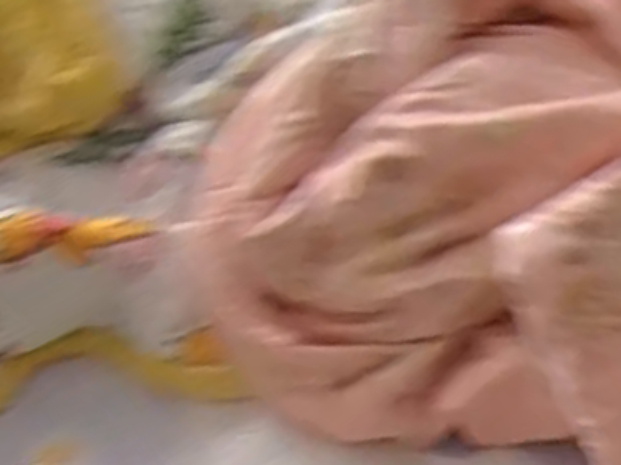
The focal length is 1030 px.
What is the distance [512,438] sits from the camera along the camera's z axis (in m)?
1.024

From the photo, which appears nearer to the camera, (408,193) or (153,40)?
(408,193)

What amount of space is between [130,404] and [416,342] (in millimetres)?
325

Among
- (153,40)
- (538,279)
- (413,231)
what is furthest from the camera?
(153,40)

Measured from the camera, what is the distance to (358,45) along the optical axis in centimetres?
115.7

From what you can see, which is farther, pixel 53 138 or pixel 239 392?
pixel 53 138

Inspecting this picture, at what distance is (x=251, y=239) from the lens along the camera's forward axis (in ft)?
3.616

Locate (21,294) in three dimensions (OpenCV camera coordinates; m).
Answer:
(-0.300, 0.065, 1.182)

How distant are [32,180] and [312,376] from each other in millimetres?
490

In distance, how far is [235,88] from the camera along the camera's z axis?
4.254 feet

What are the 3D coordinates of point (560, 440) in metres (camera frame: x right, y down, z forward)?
(0.248, 0.208, 1.006)

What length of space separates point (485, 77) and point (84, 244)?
0.468 meters

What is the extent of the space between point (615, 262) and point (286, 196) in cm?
35.6

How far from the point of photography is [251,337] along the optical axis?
112.0cm

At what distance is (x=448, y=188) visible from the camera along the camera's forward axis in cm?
105.6

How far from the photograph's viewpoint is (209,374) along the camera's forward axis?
115.2 centimetres

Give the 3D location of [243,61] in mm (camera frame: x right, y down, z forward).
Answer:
(-79, -210, 1308)

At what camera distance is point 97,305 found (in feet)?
3.887

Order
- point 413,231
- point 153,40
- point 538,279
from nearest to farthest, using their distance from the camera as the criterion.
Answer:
point 538,279, point 413,231, point 153,40

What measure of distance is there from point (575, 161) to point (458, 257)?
6.16 inches

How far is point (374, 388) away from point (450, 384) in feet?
0.264

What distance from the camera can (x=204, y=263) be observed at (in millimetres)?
1126
